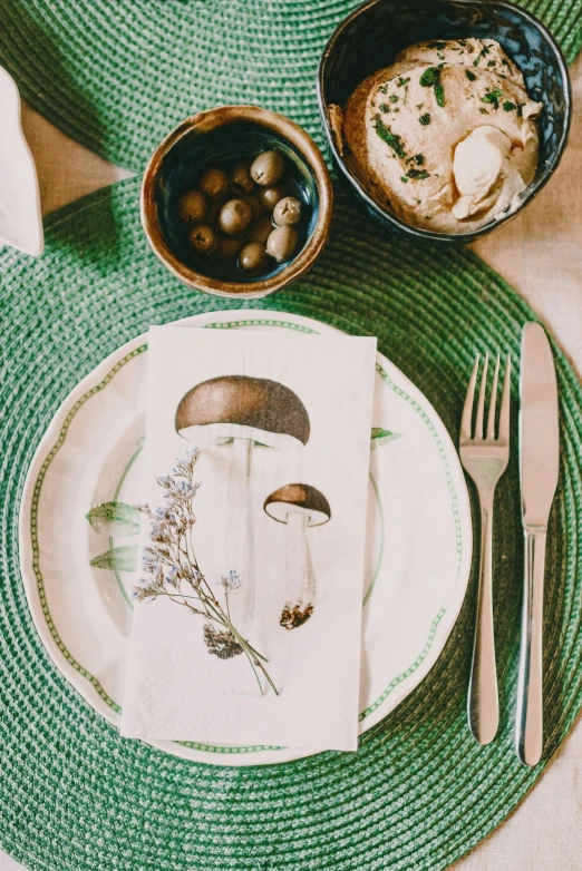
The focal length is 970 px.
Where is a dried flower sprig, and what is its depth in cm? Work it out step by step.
Position in the image: (185, 568)
Opposite edges: (156, 479), (261, 691)
Apparent size = sqrt((261 - 156)**2 + (691 - 479)**2) = 237 px
Actual size ~ 12.3 cm
Distance = focal length * actual size / apparent size = 970 * 12.3 / 237 = 50.3 cm
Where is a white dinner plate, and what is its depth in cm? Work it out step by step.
Position in the image: (114, 473)
Opposite edges: (20, 524), (468, 547)
Apparent size = sqrt((468 - 20)**2 + (547 - 524)**2) = 449 px
Actual size ~ 23.5 cm
Distance = focal length * actual size / apparent size = 970 * 23.5 / 449 = 50.8 cm
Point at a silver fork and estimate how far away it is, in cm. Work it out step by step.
Position in the image: (486, 478)
Opposite edges: (483, 742), (486, 354)
Apparent size = sqrt((486 - 483)**2 + (742 - 354)**2) = 388 px
Actual size ~ 20.4 cm
Distance = focal length * actual size / apparent size = 970 * 20.4 / 388 = 51.0 cm
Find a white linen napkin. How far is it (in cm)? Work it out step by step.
Position in the image: (252, 540)
Opposite edges: (239, 741), (265, 333)
Apparent size = sqrt((265 - 239)**2 + (741 - 333)**2) = 409 px
Actual size ~ 21.4 cm
Distance = focal length * actual size / apparent size = 970 * 21.4 / 409 = 50.8 cm
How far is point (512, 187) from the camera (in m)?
0.470
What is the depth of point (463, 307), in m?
0.531
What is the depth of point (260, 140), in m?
0.500
